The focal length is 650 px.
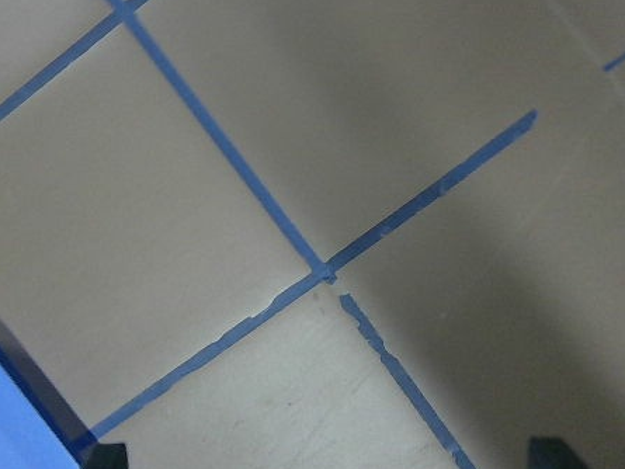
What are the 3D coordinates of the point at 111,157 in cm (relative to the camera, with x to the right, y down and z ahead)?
(-14.7, -5.6, 47.0)

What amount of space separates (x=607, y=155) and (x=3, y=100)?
43.2 centimetres

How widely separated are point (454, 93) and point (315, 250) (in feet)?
0.478

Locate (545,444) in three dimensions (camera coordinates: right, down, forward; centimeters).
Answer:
(4.9, 4.5, 14.3)

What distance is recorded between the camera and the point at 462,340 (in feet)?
1.532

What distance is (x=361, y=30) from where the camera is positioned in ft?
1.493

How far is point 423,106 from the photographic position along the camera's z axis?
0.457 meters

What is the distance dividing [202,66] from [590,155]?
0.275m

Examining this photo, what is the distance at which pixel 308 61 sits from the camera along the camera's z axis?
45.8cm

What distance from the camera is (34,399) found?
0.485m

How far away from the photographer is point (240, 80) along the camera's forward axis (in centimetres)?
46.1

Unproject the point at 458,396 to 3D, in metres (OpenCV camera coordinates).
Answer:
(0.103, 0.114, 0.470)

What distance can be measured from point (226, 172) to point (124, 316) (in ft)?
0.434

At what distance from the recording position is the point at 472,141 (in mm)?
457

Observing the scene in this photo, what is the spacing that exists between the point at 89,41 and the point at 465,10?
26.9 cm

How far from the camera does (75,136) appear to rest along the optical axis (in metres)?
0.470

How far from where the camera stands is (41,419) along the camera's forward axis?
0.455 meters

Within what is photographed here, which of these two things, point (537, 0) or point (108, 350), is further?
point (108, 350)

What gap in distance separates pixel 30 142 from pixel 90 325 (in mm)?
143
